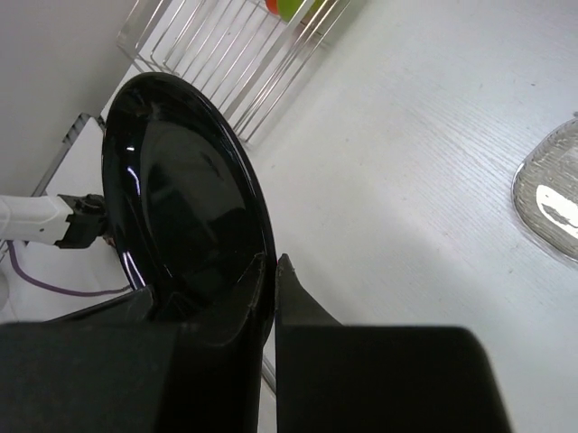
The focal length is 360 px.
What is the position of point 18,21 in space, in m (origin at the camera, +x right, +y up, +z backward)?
(-0.484, 0.360, -0.628)

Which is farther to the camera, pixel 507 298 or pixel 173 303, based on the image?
pixel 507 298

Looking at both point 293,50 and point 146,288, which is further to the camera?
point 293,50

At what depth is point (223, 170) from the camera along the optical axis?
171mm

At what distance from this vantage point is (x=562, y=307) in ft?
1.17

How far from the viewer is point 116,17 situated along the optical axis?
0.72m

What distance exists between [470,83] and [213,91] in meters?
0.41

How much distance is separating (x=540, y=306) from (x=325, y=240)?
25.5 centimetres

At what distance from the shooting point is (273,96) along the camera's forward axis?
566 millimetres

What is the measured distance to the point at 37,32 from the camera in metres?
0.66

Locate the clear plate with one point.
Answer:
(551,193)

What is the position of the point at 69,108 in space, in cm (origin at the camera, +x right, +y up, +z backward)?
(-49.7, 25.7, -79.3)

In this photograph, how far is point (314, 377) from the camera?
1.20 inches

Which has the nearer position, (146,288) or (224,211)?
(224,211)

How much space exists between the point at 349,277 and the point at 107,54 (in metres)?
0.71

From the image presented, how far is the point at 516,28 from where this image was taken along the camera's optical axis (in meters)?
0.41

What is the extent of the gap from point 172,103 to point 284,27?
0.48 metres

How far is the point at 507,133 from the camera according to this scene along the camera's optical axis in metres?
0.40
